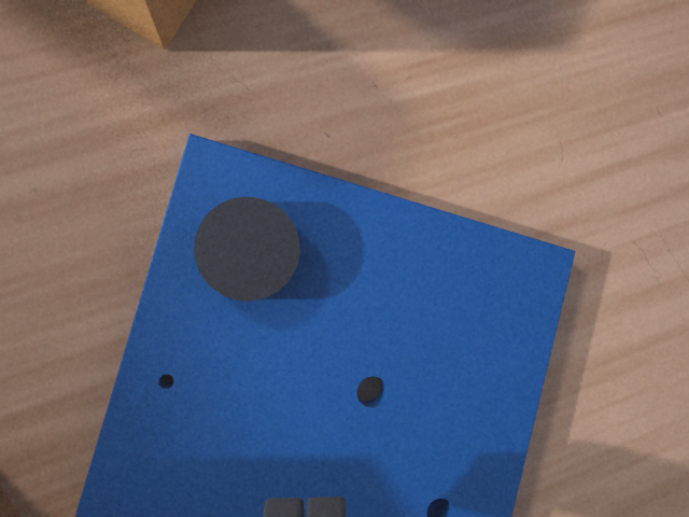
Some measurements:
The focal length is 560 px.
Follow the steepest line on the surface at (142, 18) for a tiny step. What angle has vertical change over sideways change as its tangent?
90°

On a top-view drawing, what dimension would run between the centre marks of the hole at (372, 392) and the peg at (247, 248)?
57 millimetres

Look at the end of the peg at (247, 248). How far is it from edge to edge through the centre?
29 millimetres

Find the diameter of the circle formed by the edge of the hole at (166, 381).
4 millimetres

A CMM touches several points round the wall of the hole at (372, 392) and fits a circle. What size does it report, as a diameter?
10 millimetres

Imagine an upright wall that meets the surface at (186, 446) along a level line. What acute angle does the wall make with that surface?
90°

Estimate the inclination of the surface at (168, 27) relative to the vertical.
0°

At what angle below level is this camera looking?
81°

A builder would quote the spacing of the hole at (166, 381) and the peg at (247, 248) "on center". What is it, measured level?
45 millimetres

